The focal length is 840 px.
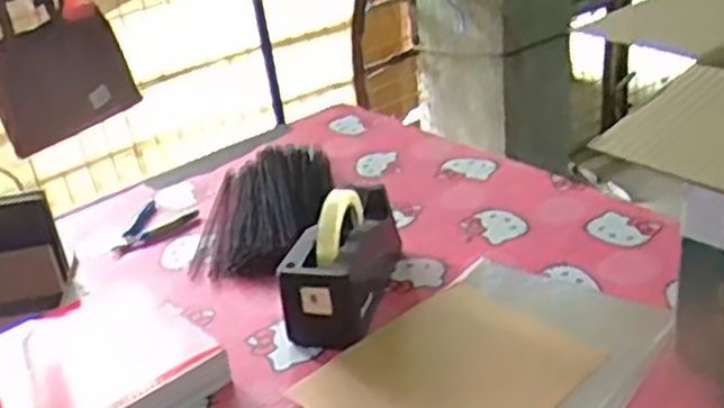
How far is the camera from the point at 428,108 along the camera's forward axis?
2.529 meters

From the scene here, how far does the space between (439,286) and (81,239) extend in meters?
0.503

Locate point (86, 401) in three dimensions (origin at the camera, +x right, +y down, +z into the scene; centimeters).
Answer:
(-25.7, 18.4, 78.2)

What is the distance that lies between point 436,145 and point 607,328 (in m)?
0.518

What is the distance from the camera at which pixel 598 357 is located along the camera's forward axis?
0.797 m

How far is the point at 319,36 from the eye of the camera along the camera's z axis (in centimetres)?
218.5

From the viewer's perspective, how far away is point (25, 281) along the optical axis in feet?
3.220

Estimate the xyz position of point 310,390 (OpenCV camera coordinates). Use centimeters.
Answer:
(-4.8, 17.5, 78.4)

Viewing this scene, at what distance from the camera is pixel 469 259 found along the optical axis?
992mm

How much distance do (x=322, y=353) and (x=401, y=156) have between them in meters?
0.508

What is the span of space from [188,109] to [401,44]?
0.791 m

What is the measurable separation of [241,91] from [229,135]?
111 millimetres

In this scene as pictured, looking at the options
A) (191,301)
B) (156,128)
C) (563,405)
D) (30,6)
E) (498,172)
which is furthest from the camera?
(156,128)

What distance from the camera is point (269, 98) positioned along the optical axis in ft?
6.882

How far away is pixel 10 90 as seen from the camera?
1668 millimetres

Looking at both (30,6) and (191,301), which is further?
(30,6)

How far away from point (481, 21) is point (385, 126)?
2.963ft

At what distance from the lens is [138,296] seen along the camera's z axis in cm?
98.8

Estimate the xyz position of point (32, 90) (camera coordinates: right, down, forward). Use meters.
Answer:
(-0.664, -0.228, 1.692)

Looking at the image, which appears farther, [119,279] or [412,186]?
[412,186]

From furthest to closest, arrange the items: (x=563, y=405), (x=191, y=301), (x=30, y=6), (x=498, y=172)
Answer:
(x=30, y=6) → (x=498, y=172) → (x=191, y=301) → (x=563, y=405)

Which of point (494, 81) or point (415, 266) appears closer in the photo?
point (415, 266)

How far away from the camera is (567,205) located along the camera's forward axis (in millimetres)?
1091
